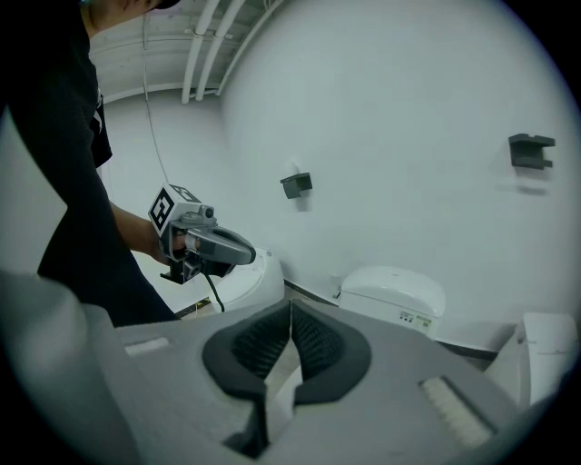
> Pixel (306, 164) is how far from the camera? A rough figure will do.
About 82 centimeters
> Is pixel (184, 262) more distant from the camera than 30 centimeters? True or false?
False
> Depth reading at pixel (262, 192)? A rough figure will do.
About 131 centimeters
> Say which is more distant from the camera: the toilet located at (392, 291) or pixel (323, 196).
Pixel (323, 196)
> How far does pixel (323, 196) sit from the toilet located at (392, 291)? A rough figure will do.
About 62 centimeters
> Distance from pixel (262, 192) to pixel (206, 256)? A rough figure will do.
About 121 centimeters
